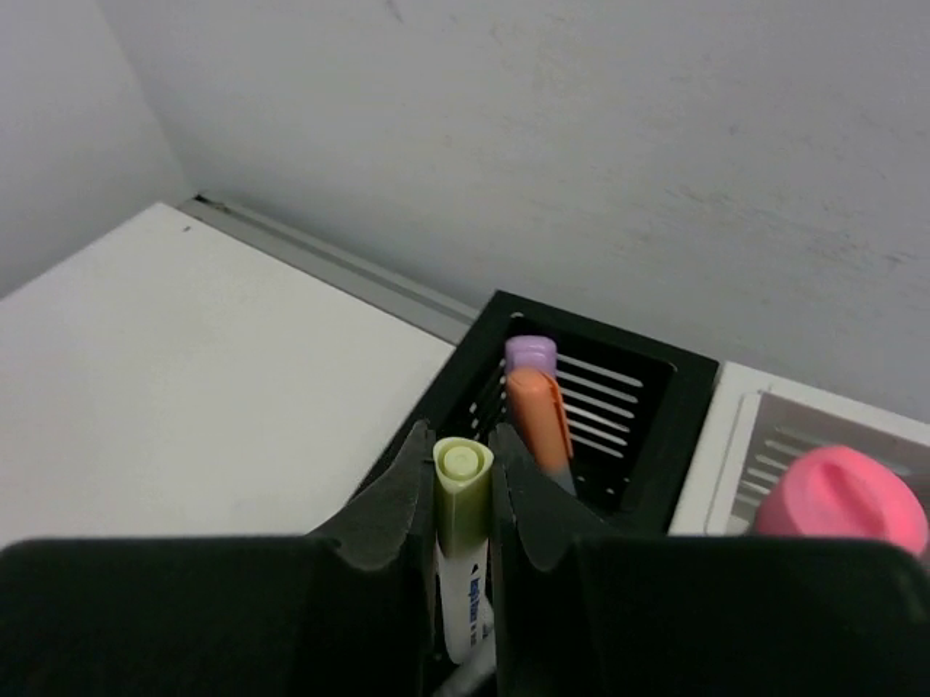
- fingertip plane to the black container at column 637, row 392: 7.6 centimetres
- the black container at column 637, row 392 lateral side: right
